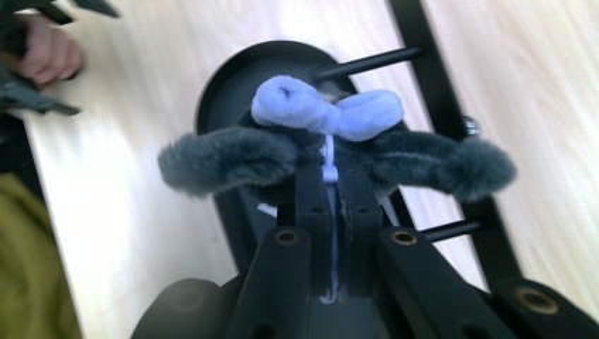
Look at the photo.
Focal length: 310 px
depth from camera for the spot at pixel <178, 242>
0.296 metres
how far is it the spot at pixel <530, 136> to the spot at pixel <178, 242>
0.352 metres
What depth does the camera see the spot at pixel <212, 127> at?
0.303 metres
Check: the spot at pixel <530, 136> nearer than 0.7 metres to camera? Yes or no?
yes
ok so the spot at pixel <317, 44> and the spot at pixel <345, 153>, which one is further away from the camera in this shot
the spot at pixel <317, 44>
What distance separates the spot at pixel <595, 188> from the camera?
0.282 metres
